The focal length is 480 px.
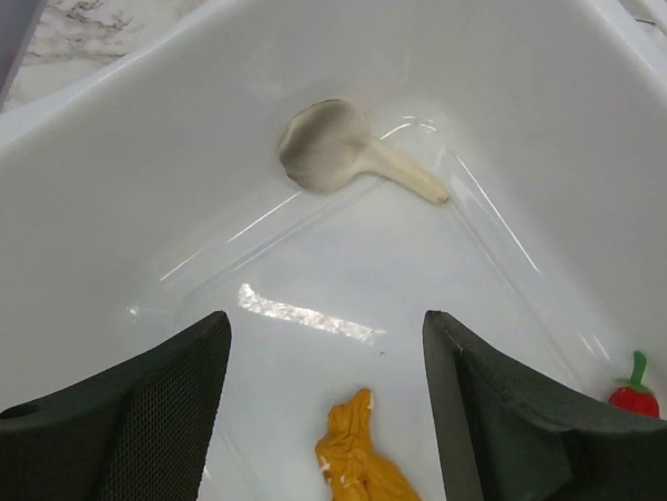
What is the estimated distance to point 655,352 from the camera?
0.802 feet

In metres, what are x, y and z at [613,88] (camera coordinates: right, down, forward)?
(0.102, -0.059, 0.172)

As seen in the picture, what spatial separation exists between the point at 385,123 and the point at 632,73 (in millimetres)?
170

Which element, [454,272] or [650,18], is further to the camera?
[454,272]

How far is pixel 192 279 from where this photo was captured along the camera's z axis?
1.036 feet

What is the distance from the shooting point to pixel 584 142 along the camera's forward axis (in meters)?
0.20

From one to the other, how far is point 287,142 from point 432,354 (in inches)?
6.87

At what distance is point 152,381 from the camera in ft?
0.29

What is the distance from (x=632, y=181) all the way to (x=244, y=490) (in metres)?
0.26

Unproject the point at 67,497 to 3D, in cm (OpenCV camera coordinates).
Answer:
(-3.4, 3.2, 6.2)

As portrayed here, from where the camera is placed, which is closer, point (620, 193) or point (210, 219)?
point (620, 193)

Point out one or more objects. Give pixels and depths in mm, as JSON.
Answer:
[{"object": "white tub", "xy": [41, 211], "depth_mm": 218}]

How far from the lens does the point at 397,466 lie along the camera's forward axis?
0.909 feet

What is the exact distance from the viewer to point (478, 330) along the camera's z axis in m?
0.29

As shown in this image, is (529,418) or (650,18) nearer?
(529,418)

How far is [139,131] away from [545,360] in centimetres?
24.8

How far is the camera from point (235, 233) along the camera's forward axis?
0.32 meters

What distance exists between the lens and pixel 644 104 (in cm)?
16.3
